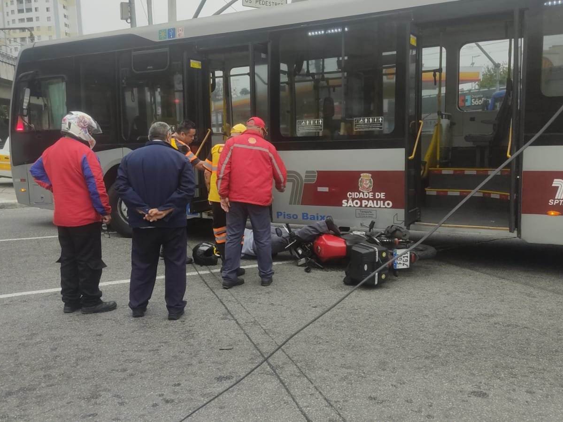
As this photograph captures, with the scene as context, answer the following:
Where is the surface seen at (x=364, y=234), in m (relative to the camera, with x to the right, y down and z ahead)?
(1.01, 0.28, 6.68)

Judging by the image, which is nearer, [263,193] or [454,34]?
[263,193]

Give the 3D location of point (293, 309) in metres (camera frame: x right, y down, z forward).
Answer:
(0.11, 0.91, 5.03)

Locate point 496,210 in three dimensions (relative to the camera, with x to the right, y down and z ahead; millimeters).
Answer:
(2719, -12, 6976)

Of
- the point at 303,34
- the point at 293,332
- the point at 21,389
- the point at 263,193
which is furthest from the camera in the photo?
the point at 303,34

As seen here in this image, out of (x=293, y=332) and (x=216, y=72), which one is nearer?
(x=293, y=332)

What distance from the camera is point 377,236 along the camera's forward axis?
6.34 meters

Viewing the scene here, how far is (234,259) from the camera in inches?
232

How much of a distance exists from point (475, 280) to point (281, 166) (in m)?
2.47

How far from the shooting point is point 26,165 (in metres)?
9.72

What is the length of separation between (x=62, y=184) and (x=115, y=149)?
414 cm

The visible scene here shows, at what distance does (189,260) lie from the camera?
709 cm

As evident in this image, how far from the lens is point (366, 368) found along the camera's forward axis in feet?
12.1

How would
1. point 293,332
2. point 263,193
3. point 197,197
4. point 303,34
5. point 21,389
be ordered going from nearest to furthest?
point 21,389
point 293,332
point 263,193
point 303,34
point 197,197

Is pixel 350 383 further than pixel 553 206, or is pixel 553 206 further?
pixel 553 206

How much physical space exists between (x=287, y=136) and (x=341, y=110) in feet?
2.74

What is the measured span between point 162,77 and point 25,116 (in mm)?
3160

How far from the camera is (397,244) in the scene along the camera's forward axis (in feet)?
20.4

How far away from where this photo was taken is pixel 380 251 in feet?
18.8

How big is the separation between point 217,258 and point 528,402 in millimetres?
4515

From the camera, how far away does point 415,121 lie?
665 cm

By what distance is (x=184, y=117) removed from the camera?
8.16 meters

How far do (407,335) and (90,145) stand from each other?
10.9 feet
